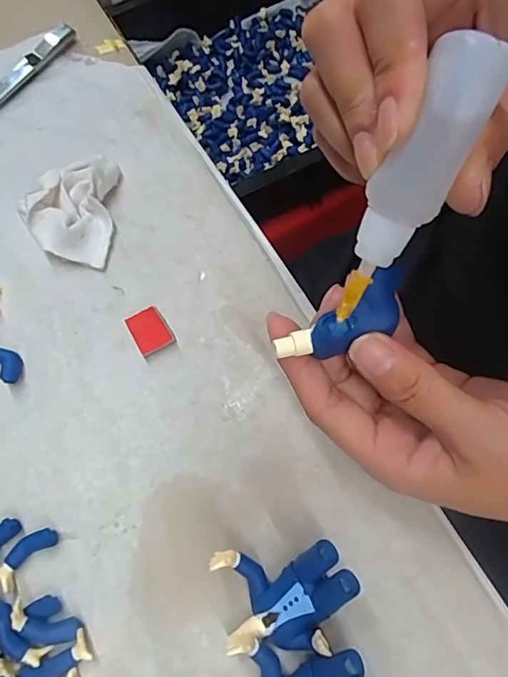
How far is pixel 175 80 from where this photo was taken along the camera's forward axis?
0.62 meters

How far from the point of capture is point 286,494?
233 millimetres

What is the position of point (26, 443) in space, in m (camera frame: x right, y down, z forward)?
(-0.110, 0.051, 0.249)

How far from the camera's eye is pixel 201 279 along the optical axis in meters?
0.28

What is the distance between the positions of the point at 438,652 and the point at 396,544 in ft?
0.14

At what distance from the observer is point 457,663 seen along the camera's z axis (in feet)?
0.66

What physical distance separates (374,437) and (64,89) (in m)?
0.29

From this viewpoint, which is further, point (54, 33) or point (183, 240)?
point (54, 33)

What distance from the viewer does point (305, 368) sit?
197 mm

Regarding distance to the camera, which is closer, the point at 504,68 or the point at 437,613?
the point at 504,68

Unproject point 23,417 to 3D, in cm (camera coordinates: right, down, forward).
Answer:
(-11.3, 3.9, 25.4)

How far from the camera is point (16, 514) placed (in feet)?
0.78

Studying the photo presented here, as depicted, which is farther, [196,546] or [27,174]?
[27,174]

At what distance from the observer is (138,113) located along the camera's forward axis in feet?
1.04

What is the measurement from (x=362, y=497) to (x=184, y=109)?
0.54 meters

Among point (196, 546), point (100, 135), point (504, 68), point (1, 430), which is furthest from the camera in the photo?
point (100, 135)

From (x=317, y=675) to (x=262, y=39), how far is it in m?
0.67

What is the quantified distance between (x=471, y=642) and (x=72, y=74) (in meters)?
0.38

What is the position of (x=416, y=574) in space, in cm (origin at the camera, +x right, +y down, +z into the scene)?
(6.7, 9.8, 21.4)

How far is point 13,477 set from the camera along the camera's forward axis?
0.24 metres

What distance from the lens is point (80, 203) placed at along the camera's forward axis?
0.29m

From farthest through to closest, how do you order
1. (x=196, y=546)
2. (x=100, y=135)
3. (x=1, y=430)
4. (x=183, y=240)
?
(x=100, y=135) > (x=183, y=240) > (x=1, y=430) > (x=196, y=546)

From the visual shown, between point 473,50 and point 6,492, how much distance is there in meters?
0.25
